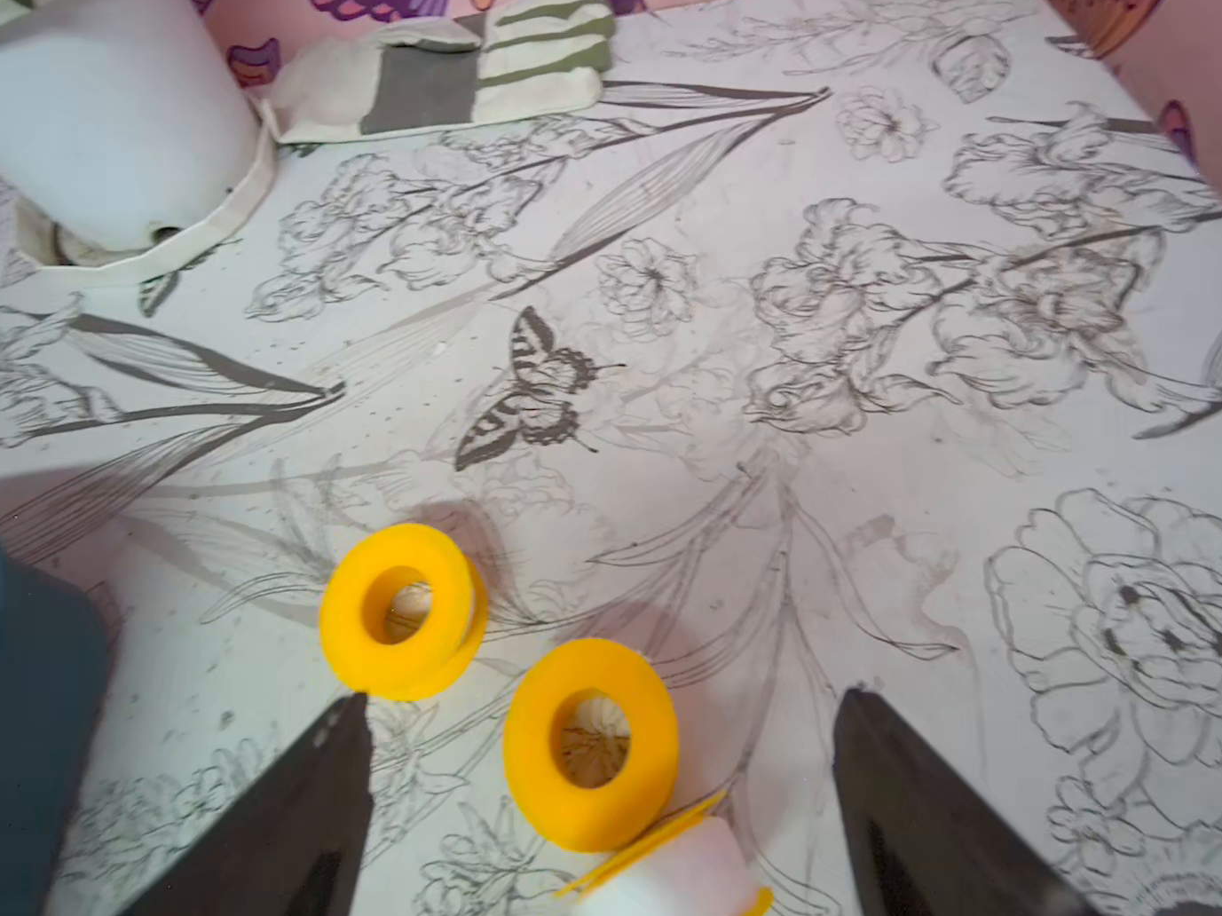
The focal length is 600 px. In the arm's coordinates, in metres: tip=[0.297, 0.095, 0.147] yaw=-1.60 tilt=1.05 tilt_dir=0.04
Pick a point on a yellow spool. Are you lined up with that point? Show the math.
Yellow spool: at (589, 744)
Spot straight below the gripper: (649, 772)
Gap right in the picture ≈ -0.023 m
Gap up in the picture ≈ 0.009 m
Picture right, in the arm's axes = (cos(yaw), sin(yaw)) = (cos(-1.60), sin(-1.60)) = (-0.029, -1.000)
Picture up, in the arm's axes = (-sin(yaw), cos(yaw)) = (1.000, -0.029)
Move = gap right × picture right + gap up × picture up = -0.023 × (-0.029, -1.000) + 0.009 × (1.000, -0.029) = (0.010, 0.023) m
Goal = tip + move = (0.297, 0.095) + (0.010, 0.023) = (0.307, 0.118) m
Distance to move = √(0.010² + 0.023²) = 0.025 m
Lined up (within 0.02 m)? 0.025 ≥ 0.02, so no
